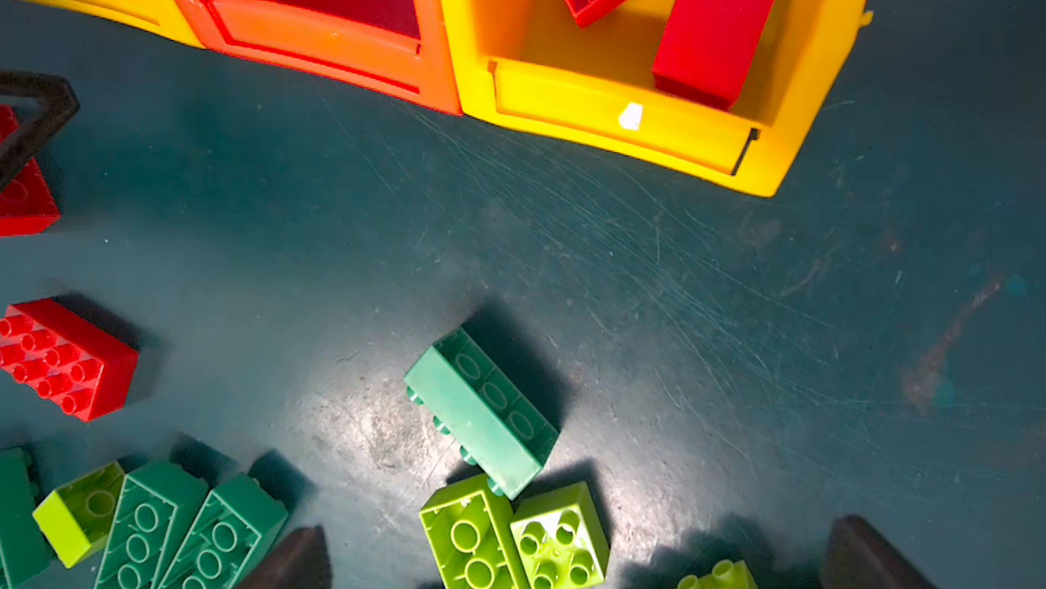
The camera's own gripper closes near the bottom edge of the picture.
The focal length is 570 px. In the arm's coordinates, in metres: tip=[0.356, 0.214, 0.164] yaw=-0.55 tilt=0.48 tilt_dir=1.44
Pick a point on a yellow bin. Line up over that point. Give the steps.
Yellow bin: pixel (548, 78)
Spot straight below the gripper: (638, 371)
Gap right in the picture ≈ -0.029 m
Gap up in the picture ≈ 0.104 m
Picture right, in the arm's axes = (cos(yaw), sin(yaw)) = (cos(-0.55), sin(-0.55)) = (0.853, -0.523)
Picture up, in the arm's axes = (-sin(yaw), cos(yaw)) = (0.523, 0.853)
Move = gap right × picture right + gap up × picture up = -0.029 × (0.853, -0.523) + 0.104 × (0.523, 0.853) = (0.030, 0.104) m
Target = tip + move = (0.356, 0.214) + (0.030, 0.104) = (0.386, 0.318) m
Distance to move = √(0.030² + 0.104²) = 0.108 m
Lined up already (within 0.02 m)? 0.108 ≥ 0.02, so no
